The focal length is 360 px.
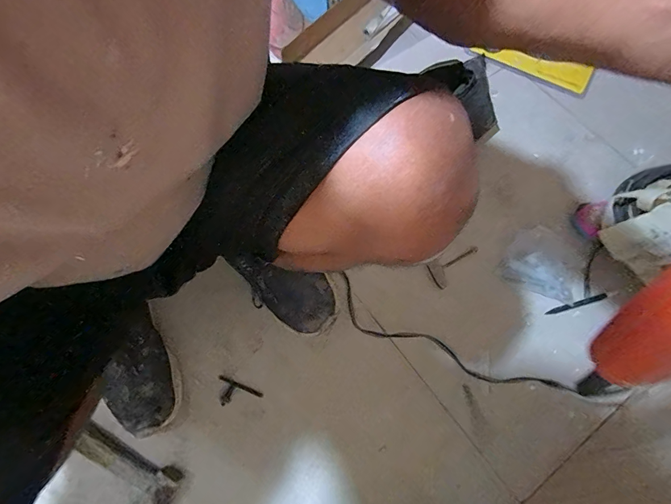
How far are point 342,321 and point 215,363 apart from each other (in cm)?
21.8

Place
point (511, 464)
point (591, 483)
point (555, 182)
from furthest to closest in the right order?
point (555, 182) > point (511, 464) > point (591, 483)

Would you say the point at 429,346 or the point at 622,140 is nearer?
the point at 429,346

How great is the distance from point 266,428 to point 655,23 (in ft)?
1.991

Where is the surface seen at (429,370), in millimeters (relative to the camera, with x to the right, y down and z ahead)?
(154, 192, 594)

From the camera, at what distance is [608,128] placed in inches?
28.75

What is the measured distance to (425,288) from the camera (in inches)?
25.08

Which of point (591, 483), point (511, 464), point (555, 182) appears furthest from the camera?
point (555, 182)

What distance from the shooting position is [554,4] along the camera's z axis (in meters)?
0.194

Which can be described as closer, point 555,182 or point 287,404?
point 287,404

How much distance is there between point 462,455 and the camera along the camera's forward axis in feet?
1.796

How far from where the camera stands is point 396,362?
1.978 feet

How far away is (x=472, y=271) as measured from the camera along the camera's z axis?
645 mm

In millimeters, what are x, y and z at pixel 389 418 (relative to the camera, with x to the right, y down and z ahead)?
(86, 267, 583)

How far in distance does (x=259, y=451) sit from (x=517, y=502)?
14.69 inches

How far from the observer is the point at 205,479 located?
54.4 cm

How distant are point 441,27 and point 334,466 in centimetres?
57.4

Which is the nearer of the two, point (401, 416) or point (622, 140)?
point (401, 416)

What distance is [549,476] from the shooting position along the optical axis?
500mm

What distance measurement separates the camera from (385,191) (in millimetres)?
231

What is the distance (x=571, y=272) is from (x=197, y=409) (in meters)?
0.661

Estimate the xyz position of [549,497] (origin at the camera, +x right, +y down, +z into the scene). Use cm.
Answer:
(28.8, 33.0, 49.1)

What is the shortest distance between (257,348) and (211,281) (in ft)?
0.448
